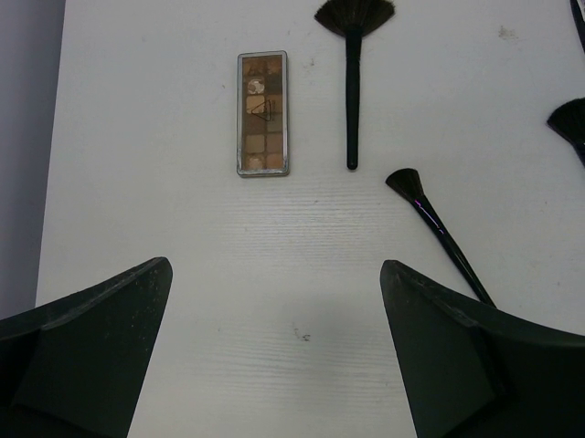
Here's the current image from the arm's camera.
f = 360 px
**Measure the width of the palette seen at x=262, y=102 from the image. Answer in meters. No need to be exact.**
0.05 m

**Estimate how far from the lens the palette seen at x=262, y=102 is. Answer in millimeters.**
365 mm

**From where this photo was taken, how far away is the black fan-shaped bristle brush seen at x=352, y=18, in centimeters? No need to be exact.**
36 cm

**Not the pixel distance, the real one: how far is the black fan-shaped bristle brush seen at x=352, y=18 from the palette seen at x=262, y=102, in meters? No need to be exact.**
0.13 m

